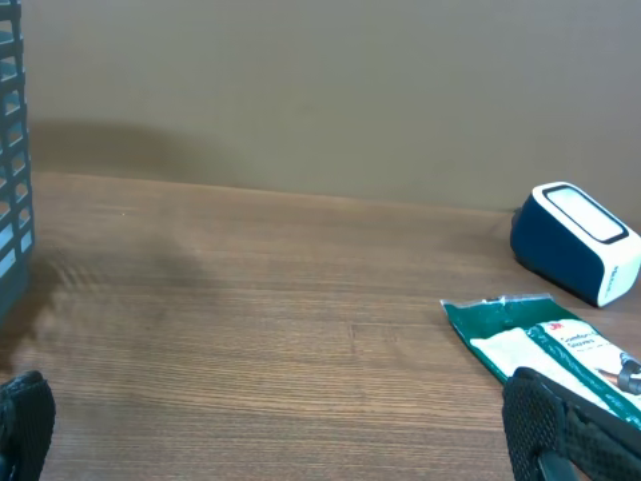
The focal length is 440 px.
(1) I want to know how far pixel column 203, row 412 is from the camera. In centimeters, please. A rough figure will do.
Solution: roughly 29 centimeters
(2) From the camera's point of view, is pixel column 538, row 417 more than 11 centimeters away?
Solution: no
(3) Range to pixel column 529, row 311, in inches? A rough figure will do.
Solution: roughly 17 inches
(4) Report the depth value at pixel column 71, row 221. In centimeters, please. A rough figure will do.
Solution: roughly 48 centimeters
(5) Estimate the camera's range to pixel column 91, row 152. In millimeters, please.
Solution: roughly 587 millimeters
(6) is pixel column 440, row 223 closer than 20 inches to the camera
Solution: no
